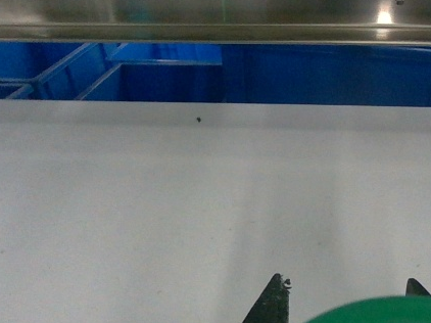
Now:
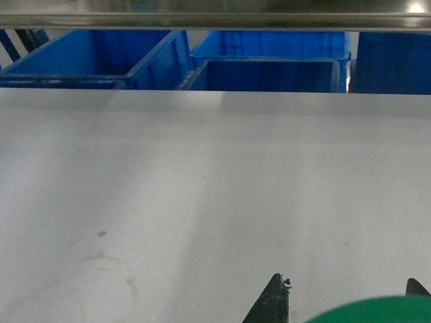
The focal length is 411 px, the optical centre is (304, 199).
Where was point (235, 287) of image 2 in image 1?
out of view
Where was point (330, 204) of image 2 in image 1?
[9, 211]
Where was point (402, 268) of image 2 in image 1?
[34, 274]
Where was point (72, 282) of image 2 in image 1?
out of view
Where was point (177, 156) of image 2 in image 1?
out of view
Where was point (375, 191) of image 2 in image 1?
[61, 198]
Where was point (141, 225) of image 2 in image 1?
out of view
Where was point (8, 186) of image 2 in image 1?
out of view
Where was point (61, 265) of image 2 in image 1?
out of view
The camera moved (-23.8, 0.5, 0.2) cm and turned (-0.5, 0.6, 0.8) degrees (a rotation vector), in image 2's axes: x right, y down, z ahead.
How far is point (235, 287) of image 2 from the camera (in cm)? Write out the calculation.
In image 1: out of view, so can't triangulate
Depth ≈ 25.3 cm
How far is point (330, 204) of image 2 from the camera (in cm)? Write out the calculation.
In image 1: (9, 211)
Lens distortion: small
With the camera's turn undone = (9, 211) rotated by (0.5, -0.6, -0.8) degrees = (3, 212)
Shift in x = 3 - 330 = -327 px
Pixels from centre = 3 - 304 = -301 px
Depth = (focal length * move right - pixels from centre * move ahead) / shift = (411 * (-23.8) - (-301) * 0.2) / (-327) = (-9781.8 - (-60.2)) / (-327) = -9721.6 / (-327) = 29.7 cm
